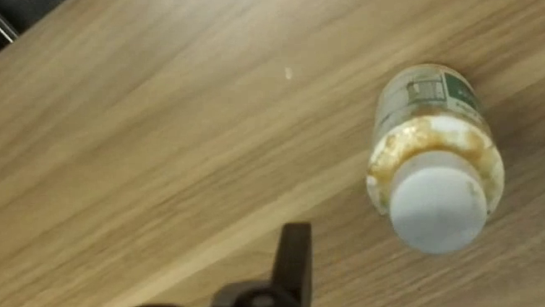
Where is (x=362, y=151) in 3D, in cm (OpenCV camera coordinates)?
(3.9, -0.1, 26.1)

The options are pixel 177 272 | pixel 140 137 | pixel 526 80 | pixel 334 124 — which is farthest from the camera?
pixel 177 272

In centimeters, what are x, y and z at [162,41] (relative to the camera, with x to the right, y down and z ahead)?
(-4.5, -4.6, 26.2)

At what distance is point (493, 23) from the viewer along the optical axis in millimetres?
231

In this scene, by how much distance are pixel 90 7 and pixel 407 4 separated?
0.427 feet

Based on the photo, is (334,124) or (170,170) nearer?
(334,124)

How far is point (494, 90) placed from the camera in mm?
240

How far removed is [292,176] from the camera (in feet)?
0.893

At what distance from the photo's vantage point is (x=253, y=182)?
277mm

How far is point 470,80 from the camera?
0.790ft

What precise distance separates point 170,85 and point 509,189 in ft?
0.502

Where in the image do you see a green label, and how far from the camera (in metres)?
[459,92], 0.204 metres

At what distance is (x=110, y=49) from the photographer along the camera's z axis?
268mm

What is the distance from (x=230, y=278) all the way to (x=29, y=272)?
0.337 ft

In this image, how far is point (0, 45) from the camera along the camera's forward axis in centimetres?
137.8

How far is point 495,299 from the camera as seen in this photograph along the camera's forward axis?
0.901 ft

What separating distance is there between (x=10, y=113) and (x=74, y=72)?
0.038 m

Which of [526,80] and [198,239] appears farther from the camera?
[198,239]
